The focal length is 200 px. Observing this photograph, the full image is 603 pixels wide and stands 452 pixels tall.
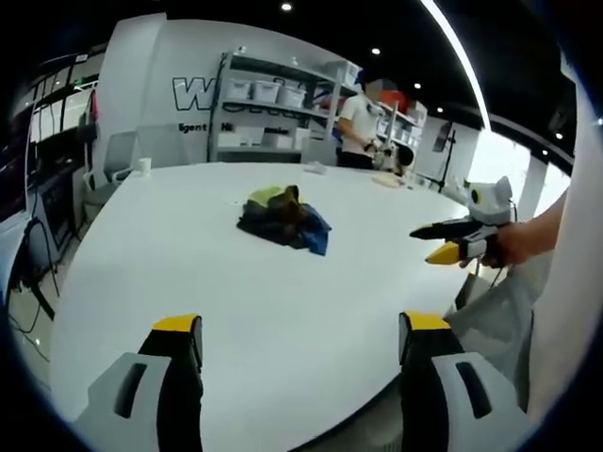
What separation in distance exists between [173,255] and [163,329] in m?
0.320

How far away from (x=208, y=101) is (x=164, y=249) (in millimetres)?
2574

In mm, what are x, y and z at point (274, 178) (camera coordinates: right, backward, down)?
(-145, -920, -225)

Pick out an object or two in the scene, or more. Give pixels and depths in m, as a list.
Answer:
- heap mid-table (235, 301): 0.281 m

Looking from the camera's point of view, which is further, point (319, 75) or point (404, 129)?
point (404, 129)

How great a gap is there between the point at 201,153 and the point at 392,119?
10.740 ft

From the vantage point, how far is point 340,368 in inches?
8.27

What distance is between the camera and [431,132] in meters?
4.237

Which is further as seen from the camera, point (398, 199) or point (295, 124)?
point (295, 124)

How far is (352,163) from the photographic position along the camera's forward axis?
5.700ft

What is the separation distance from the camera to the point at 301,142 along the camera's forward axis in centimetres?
247.7

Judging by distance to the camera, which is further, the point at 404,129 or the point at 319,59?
the point at 404,129

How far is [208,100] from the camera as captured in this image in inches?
79.39

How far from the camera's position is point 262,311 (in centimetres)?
27.7

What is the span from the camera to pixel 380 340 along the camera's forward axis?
0.255 metres

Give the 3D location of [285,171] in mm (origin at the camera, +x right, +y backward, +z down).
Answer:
(-112, -1075, -299)

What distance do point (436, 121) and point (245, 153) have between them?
5.149 metres

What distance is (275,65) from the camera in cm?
181.5
